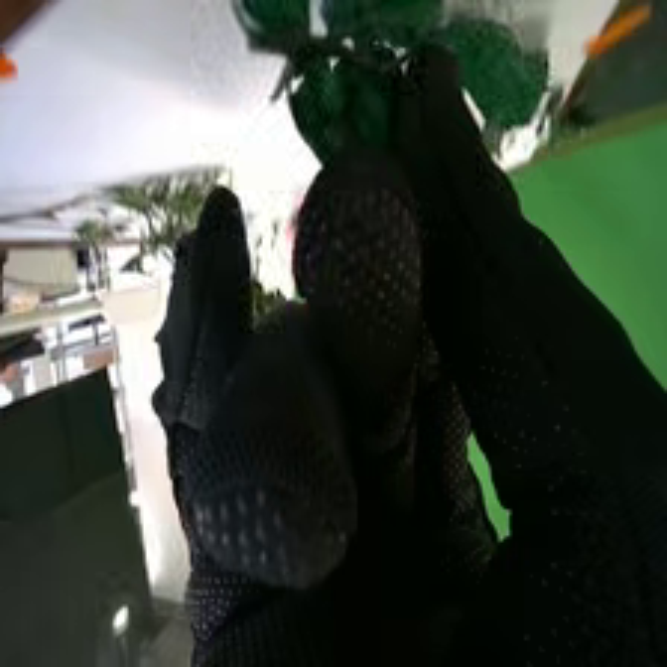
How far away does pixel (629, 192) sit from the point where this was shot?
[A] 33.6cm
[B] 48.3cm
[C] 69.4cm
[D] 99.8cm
D
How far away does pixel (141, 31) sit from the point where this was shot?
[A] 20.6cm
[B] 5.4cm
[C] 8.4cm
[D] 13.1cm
C
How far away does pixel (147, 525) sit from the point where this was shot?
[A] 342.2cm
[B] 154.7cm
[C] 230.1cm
A
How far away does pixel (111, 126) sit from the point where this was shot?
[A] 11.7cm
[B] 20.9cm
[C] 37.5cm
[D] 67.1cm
A
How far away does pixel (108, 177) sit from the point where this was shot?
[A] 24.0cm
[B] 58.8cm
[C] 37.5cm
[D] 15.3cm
D
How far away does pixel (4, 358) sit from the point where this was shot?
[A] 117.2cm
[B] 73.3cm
B
